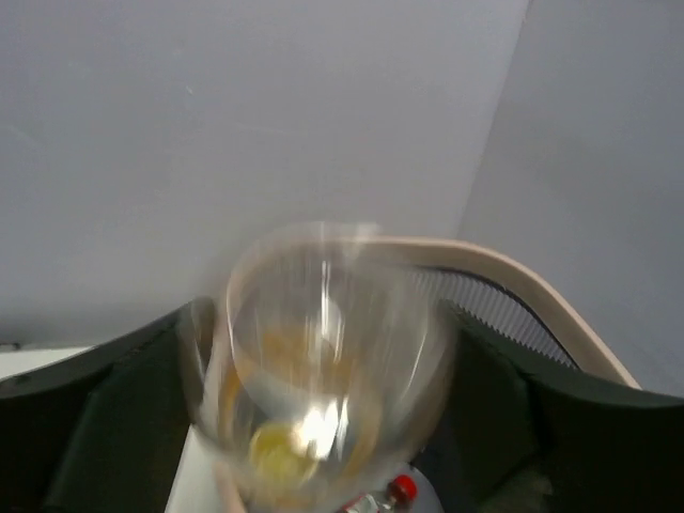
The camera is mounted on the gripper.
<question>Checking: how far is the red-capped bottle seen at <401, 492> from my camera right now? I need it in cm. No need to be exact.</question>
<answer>Close to 45 cm.</answer>
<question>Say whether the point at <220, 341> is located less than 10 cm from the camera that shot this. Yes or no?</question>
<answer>No.</answer>
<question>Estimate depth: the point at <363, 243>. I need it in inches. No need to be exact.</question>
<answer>About 14 in.</answer>
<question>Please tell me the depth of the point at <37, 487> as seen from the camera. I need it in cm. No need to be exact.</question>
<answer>The camera is 7 cm from the point at <37, 487>.</answer>
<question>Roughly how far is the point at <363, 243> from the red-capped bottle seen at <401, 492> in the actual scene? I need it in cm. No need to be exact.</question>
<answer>Roughly 29 cm in a straight line.</answer>
